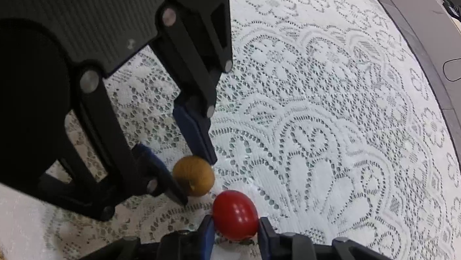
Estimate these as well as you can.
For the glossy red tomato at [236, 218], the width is 3 centimetres.
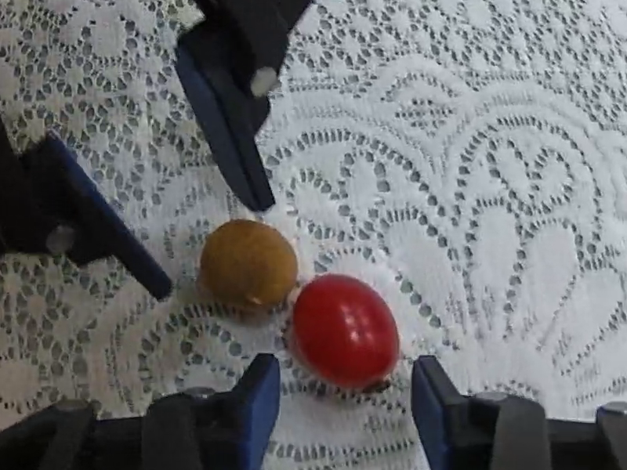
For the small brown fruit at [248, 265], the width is 3 centimetres.
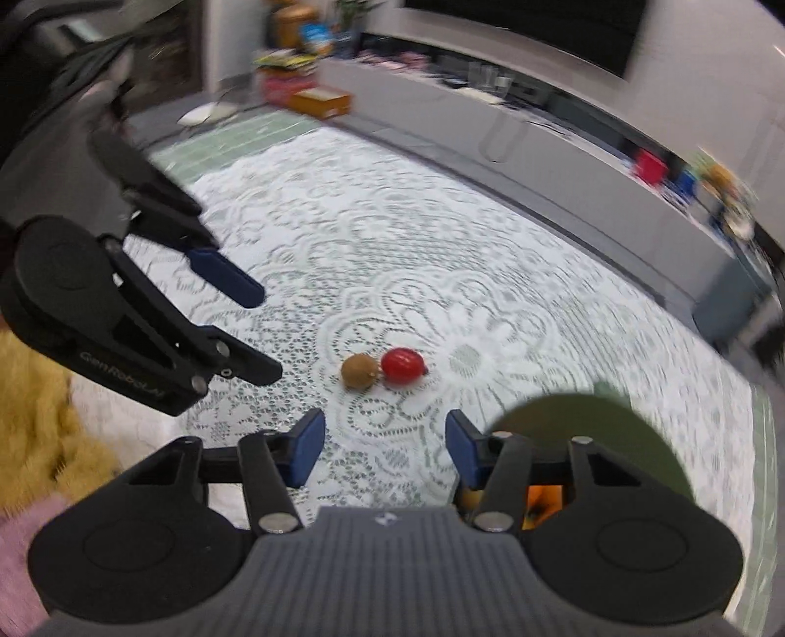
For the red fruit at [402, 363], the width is 3 centimetres.
